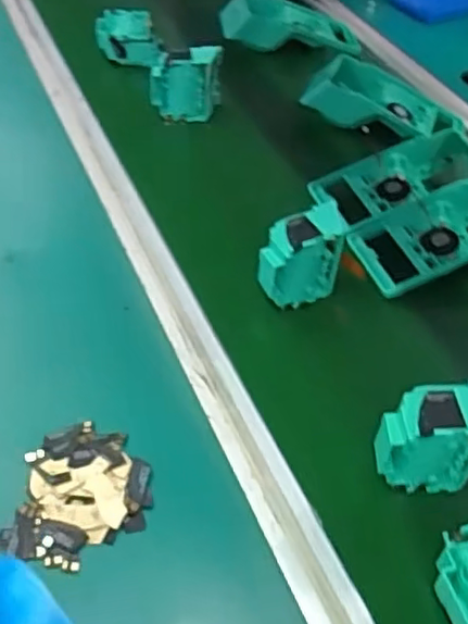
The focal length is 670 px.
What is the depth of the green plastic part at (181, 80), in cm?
76.1
